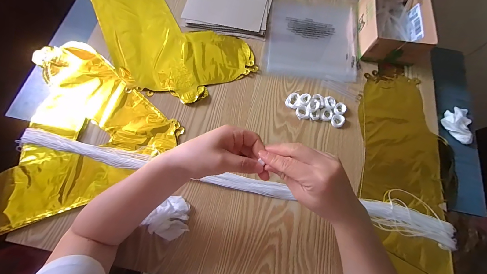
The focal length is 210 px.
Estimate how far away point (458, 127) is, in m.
0.45
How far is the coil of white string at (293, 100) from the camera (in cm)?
45.8
